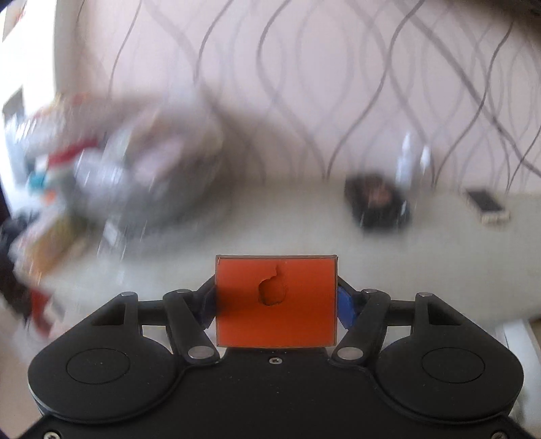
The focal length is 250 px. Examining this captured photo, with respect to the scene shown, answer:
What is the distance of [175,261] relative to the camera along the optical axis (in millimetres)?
341

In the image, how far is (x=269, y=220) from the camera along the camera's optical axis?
0.424 meters

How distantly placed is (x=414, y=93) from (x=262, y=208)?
0.392 m

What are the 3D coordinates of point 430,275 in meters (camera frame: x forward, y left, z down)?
(0.283, -0.199, 0.071)

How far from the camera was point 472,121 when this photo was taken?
411mm

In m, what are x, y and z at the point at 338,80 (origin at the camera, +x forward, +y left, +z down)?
(0.439, -0.122, -0.280)

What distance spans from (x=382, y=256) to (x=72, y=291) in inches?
18.32

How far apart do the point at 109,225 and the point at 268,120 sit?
370mm

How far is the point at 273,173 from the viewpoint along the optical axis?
556mm

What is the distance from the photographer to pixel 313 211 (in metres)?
0.442

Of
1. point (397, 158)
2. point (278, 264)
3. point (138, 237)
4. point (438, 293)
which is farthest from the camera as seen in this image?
point (397, 158)

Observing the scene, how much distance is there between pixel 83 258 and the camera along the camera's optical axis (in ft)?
1.146

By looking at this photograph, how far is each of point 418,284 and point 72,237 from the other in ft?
1.916

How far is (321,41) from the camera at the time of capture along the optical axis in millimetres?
403

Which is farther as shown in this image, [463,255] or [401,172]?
[401,172]

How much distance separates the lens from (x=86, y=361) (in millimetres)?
47

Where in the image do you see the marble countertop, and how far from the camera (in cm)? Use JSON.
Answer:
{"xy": [271, 223], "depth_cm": 41.8}

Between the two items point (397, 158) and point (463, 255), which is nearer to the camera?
point (463, 255)
